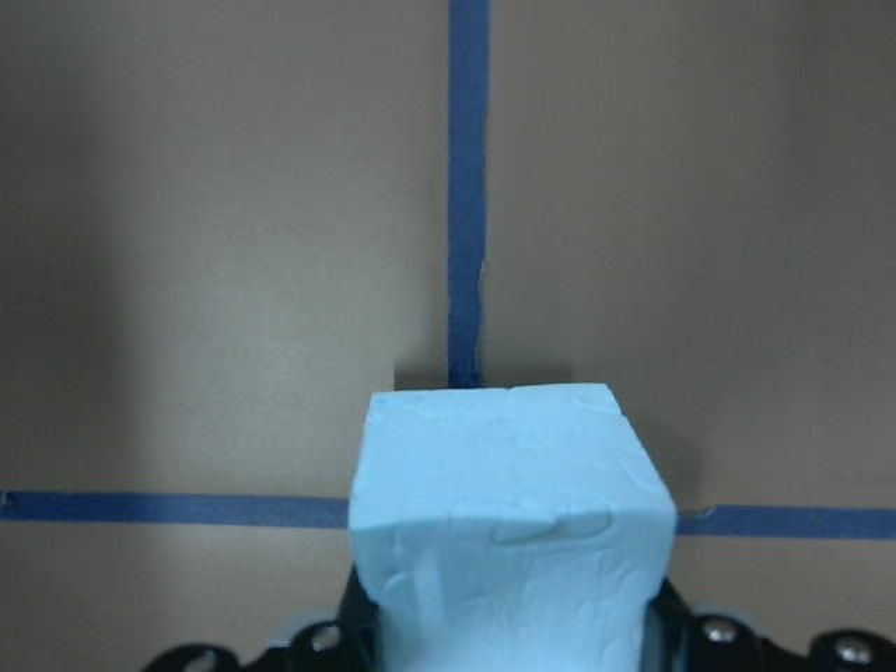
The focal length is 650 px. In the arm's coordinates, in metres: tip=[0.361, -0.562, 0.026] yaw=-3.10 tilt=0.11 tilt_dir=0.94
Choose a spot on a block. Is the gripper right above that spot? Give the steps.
Block: at (511, 514)
Going straight down, the gripper lands at: (500, 574)
Offset right in the image ≈ 0.001 m
Offset up in the image ≈ 0.035 m
Image right, in the arm's axes = (cos(yaw), sin(yaw)) = (cos(-3.10), sin(-3.10)) = (-0.999, -0.042)
Image up, in the arm's axes = (-sin(yaw), cos(yaw)) = (0.042, -0.999)
Move = offset right × image right + offset up × image up = 0.001 × (-0.999, -0.042) + 0.035 × (0.042, -0.999) = (0.000, -0.035) m
Target = tip + move = (0.361, -0.562) + (0.000, -0.035) = (0.361, -0.597) m
Distance to move = √(0.000² + (-0.035)²) = 0.035 m
Lined up (within 0.02 m)? 0.035 ≥ 0.02, so no
